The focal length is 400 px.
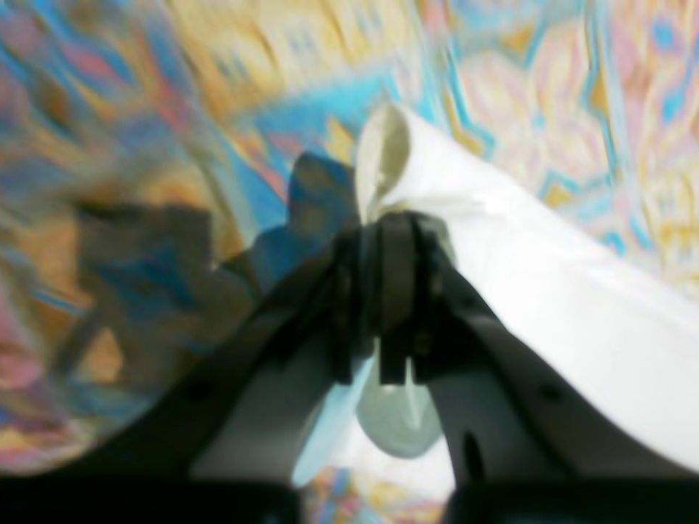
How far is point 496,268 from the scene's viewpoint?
16.6 cm

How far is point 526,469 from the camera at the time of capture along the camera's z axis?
56 mm

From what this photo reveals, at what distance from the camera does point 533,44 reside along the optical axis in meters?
0.169

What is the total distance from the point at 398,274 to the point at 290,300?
0.090ft

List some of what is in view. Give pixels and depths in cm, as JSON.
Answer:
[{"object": "white cloth", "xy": [603, 314], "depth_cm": 17.9}]

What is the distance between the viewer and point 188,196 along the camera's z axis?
0.530ft

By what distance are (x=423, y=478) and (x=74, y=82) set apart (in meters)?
0.218

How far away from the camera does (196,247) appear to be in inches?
6.46

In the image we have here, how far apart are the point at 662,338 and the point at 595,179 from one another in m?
0.089

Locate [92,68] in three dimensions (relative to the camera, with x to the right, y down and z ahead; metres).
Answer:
(-0.094, -0.071, 0.153)

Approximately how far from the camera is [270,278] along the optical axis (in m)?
0.168

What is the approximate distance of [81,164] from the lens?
0.514ft

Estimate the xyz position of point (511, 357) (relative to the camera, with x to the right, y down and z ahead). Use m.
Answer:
(0.029, 0.017, 0.068)

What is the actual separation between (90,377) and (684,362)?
279 millimetres

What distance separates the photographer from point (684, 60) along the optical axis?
179 millimetres
